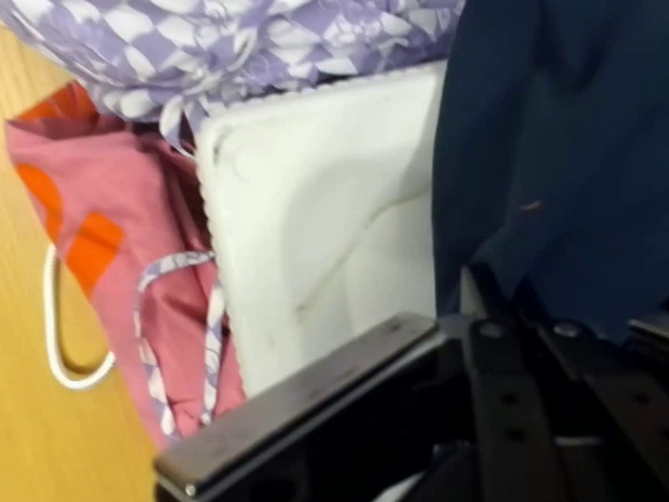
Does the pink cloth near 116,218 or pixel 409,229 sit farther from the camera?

the pink cloth near 116,218

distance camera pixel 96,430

about 39.0 centimeters

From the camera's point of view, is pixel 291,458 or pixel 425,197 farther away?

pixel 425,197

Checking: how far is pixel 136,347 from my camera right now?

about 32.9 centimeters

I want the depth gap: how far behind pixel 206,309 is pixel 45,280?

about 5.5 centimeters

